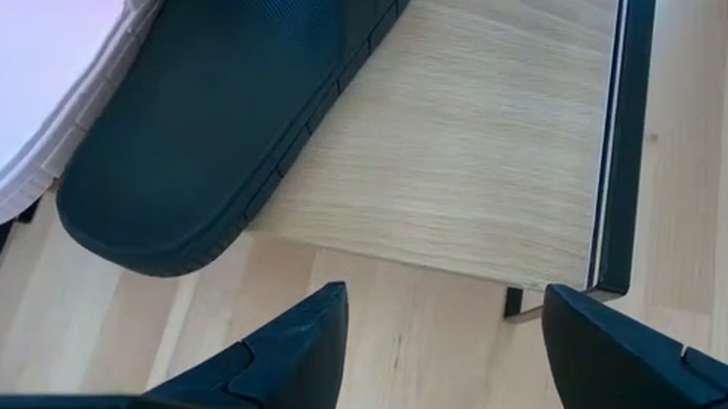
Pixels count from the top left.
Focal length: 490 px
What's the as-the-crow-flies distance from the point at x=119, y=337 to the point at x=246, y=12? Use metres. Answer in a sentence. The distance of the point at x=119, y=337 from the point at x=246, y=12 is about 0.260 m.
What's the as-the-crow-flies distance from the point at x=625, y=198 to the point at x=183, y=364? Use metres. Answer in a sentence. The distance of the point at x=625, y=198 from the point at x=183, y=364 is about 0.304 m.
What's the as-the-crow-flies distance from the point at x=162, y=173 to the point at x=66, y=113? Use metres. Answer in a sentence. The distance of the point at x=162, y=173 from the point at x=66, y=113 is about 0.067 m.
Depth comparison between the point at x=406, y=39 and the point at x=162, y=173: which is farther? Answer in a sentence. For the point at x=406, y=39 versus the point at x=162, y=173, the deeper object is the point at x=406, y=39.
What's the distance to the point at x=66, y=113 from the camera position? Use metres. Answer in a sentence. The distance from the camera to the point at x=66, y=113 is 0.223 m.
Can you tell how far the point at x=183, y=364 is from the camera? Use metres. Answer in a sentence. The image puts the point at x=183, y=364 at a depth of 0.345 m.
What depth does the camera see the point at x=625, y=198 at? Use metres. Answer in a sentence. The distance from the camera to the point at x=625, y=198 is 0.173 m.
